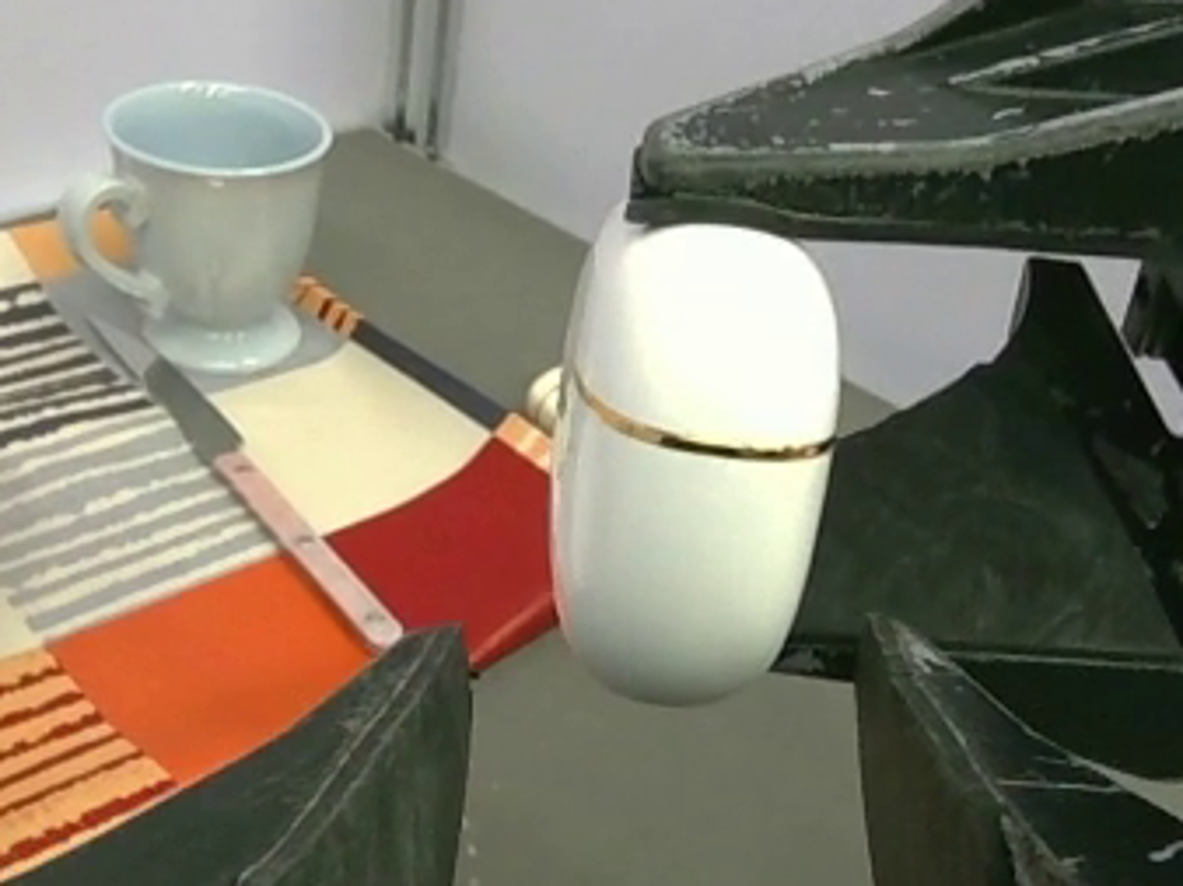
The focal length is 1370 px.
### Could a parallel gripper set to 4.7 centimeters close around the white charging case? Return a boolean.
True

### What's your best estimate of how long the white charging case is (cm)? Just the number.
4.1

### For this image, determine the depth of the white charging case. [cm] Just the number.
11.2

